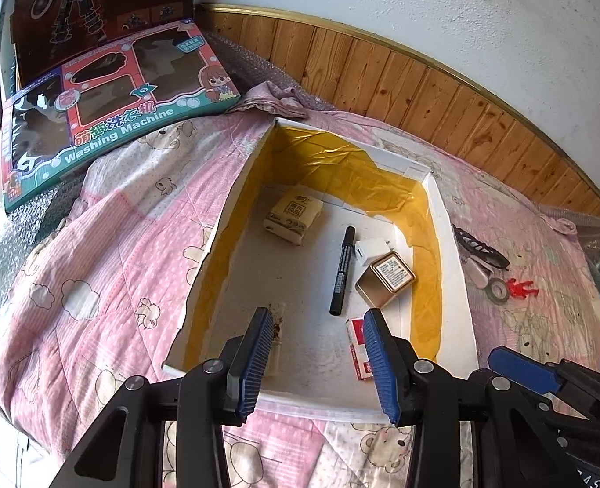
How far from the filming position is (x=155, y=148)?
37.0cm

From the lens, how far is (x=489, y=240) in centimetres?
46.8

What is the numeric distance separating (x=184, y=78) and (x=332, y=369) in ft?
1.761

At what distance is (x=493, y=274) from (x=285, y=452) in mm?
450

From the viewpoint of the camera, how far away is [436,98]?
531 mm

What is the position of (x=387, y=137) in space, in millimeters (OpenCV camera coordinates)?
(213, -263, 605)

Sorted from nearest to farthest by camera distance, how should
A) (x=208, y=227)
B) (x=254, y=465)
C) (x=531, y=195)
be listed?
(x=254, y=465)
(x=208, y=227)
(x=531, y=195)

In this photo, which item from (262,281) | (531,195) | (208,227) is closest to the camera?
(262,281)

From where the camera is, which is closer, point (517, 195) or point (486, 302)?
point (486, 302)

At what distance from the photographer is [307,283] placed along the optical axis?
0.326 metres

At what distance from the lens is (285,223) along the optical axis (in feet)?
1.122

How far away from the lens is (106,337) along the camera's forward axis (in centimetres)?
22.7

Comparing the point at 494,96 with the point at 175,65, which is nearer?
the point at 175,65

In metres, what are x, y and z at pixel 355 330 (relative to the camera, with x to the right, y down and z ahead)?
(0.061, 0.097, 0.287)

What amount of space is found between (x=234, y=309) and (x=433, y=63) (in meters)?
0.646

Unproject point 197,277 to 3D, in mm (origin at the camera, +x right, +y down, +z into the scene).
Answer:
(-71, 23, 178)

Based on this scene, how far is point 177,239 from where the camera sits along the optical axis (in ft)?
1.070

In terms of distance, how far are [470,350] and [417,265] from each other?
0.505 ft

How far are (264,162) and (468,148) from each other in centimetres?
58.5

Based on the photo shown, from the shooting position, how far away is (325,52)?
521 mm

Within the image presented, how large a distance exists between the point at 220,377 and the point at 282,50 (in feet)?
2.271

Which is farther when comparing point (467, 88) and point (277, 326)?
point (467, 88)

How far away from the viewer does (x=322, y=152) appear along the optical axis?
0.346 meters
